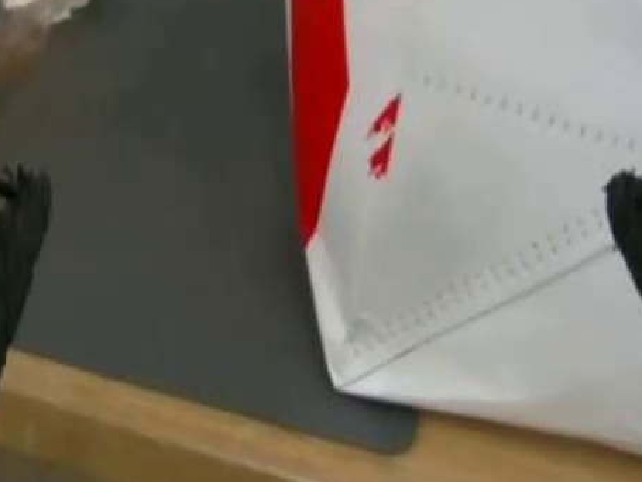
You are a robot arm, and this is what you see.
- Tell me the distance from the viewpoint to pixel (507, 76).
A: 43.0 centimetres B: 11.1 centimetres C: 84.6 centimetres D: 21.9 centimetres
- D
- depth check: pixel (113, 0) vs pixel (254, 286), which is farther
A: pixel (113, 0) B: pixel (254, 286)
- A
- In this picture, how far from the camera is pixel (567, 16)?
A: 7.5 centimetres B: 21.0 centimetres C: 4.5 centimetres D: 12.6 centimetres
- B
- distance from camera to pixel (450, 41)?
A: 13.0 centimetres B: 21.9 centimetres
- B
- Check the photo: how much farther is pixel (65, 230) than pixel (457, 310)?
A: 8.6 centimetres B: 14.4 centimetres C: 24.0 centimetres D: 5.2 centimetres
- D
